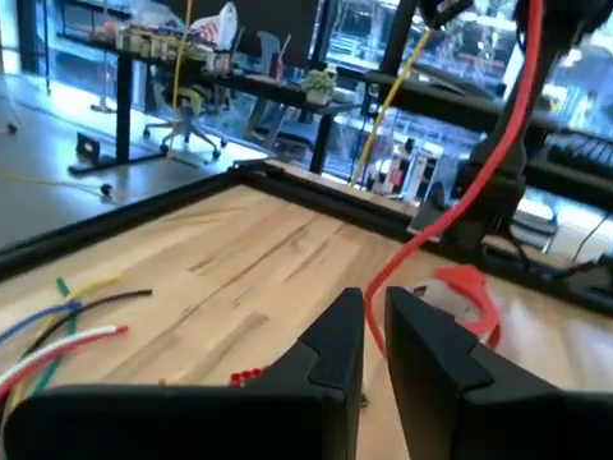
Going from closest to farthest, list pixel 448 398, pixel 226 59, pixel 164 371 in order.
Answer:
pixel 448 398 → pixel 164 371 → pixel 226 59

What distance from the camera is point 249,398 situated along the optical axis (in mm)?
35

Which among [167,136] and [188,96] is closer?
[188,96]

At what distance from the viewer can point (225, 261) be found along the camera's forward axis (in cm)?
46.1

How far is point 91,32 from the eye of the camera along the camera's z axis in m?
2.270

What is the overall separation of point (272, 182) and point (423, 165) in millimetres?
2783

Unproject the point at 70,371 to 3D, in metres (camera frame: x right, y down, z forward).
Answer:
(-0.162, 0.097, 0.289)

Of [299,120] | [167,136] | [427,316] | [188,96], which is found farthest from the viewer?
[167,136]

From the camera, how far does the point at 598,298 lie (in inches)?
20.97

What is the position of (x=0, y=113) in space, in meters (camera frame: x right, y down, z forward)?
(-2.330, -0.892, 3.247)

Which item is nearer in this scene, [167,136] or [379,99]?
[379,99]

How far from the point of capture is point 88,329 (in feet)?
1.077

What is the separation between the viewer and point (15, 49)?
3953 mm

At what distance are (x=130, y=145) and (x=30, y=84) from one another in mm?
1841

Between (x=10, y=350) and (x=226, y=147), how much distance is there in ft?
10.975

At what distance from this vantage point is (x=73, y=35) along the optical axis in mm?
2292

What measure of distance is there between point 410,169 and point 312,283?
2988mm

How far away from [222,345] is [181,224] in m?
0.220

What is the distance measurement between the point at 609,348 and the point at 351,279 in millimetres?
313

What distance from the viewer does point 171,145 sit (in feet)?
10.905

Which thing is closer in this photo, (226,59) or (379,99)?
(379,99)

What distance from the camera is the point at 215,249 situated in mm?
480

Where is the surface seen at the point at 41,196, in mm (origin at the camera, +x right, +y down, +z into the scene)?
(-1381, -176, 2211)
